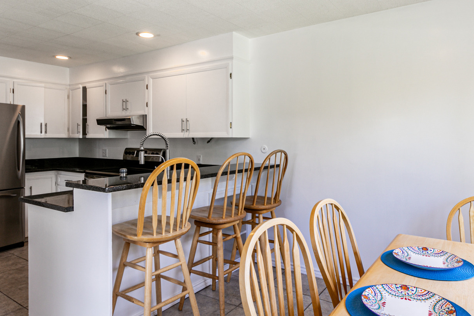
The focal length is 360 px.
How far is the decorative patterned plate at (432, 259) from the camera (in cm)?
146.1
